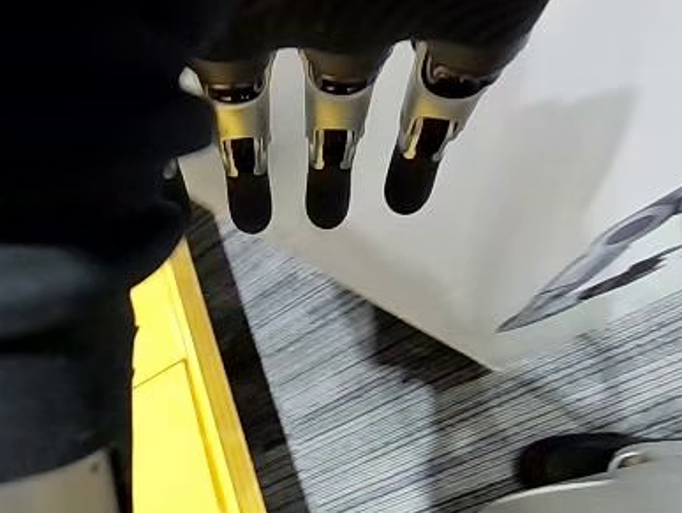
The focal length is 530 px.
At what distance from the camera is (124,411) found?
6.8cm

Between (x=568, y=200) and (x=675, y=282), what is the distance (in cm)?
30.1

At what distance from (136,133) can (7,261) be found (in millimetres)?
17

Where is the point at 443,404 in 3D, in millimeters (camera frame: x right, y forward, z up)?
(110, 574, -161)

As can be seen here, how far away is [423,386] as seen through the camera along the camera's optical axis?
58.7cm

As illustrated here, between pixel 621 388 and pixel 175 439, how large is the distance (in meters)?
0.420

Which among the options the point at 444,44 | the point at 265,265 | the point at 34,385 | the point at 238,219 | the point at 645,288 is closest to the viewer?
the point at 34,385

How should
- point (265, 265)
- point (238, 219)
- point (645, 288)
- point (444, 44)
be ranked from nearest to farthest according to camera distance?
point (444, 44)
point (238, 219)
point (645, 288)
point (265, 265)

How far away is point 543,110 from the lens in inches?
7.21

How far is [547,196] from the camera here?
9.55 inches

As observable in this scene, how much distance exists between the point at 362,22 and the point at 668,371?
1.782ft

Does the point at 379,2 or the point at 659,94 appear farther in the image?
the point at 659,94

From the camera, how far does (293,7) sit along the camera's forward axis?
0.206ft

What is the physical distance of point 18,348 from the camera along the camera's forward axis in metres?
0.052

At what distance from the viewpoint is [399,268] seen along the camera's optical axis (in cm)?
26.7

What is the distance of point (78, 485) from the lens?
63 millimetres

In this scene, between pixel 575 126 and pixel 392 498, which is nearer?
pixel 575 126

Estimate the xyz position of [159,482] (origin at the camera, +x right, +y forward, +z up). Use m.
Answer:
(-0.165, 0.452, -0.205)

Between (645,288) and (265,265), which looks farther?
(265,265)

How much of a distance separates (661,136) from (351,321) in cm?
44.8

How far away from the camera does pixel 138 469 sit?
0.462m

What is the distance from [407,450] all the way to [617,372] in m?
0.222

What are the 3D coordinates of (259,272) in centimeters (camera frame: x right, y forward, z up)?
(-11.1, 71.0, -2.1)
